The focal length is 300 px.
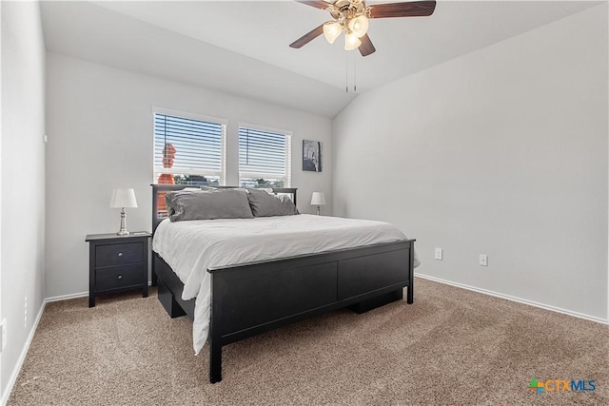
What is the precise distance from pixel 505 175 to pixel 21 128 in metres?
3.98

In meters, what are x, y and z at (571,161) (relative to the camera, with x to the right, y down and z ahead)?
(2.34, -0.37, 2.62)

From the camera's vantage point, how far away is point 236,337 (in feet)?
5.86

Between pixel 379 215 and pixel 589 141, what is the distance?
92.7 inches

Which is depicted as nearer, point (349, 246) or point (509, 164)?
point (349, 246)

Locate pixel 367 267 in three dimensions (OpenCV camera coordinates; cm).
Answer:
(53, 54, 250)

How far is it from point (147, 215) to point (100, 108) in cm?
120

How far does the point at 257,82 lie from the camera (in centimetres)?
386

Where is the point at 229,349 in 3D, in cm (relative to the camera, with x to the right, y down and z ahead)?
(-50, 98, 199)

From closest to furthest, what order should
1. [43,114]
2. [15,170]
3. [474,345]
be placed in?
[15,170] < [474,345] < [43,114]

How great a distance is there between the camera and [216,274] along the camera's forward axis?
66.4 inches

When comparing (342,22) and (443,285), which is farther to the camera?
(443,285)

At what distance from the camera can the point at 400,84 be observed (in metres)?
4.04

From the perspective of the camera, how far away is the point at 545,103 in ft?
9.07

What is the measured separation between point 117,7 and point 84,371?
2830mm

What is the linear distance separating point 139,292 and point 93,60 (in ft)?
7.98

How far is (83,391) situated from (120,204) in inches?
69.2

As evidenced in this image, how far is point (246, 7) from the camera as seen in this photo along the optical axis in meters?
2.60

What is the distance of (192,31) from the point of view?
2953 millimetres

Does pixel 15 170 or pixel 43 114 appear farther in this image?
pixel 43 114

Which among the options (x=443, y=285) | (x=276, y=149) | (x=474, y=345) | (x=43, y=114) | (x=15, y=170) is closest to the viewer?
(x=15, y=170)

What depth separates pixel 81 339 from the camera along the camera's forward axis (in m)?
2.13

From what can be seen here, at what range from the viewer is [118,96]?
10.5 feet
